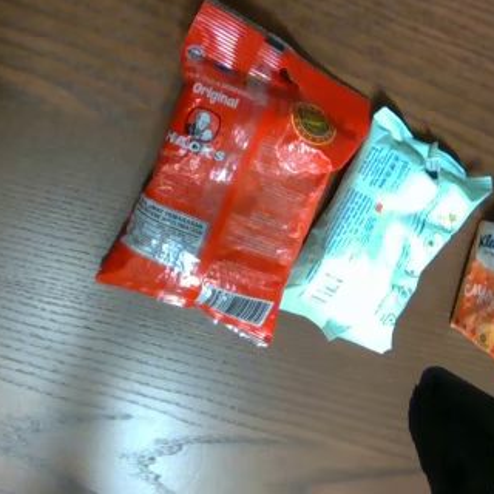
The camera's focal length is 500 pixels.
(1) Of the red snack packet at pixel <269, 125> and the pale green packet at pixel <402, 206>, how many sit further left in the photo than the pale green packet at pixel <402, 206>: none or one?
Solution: One.
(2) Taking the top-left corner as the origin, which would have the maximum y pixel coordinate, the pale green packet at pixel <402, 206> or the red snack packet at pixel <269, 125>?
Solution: The pale green packet.
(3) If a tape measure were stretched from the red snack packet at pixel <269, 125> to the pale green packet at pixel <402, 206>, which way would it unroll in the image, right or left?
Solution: Right.
